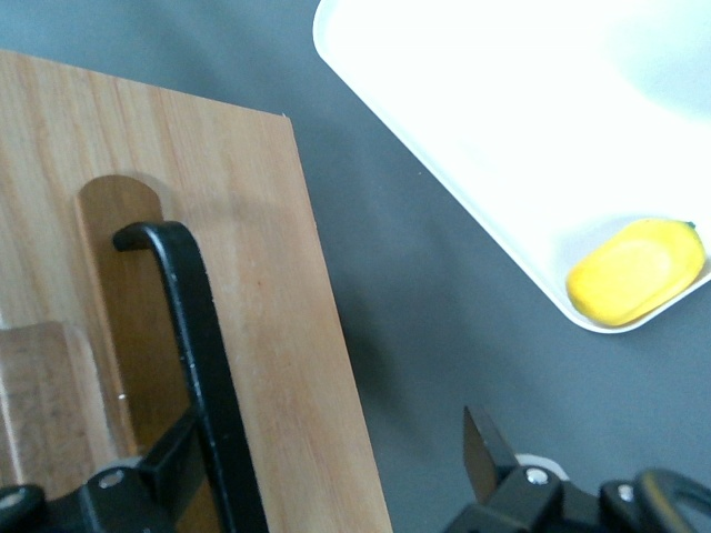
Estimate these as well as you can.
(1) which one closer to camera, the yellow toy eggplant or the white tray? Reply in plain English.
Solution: The yellow toy eggplant sits closer.
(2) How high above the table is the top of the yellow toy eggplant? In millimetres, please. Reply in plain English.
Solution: Its top is 39 millimeters up.
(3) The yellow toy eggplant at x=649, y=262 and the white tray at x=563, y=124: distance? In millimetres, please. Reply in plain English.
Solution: Close to 115 millimeters.
